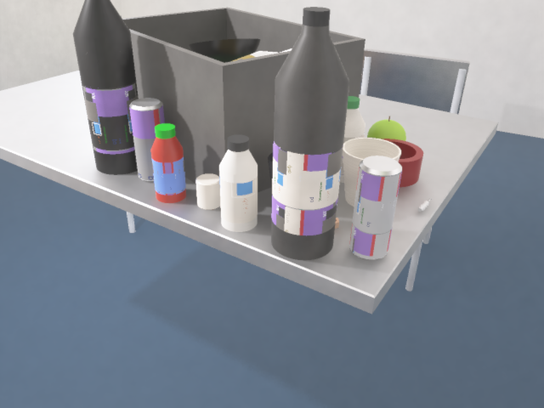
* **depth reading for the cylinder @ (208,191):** 75.4 centimeters.
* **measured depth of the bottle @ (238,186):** 68.2 centimeters.
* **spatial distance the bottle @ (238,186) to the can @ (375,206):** 18.8 centimeters.
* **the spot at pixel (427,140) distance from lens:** 103.3 centimeters.
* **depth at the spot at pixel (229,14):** 109.0 centimeters.
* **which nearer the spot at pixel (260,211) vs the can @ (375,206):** The can @ (375,206).
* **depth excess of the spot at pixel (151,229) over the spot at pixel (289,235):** 173.5 centimeters.
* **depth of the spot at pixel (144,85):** 87.5 centimeters.
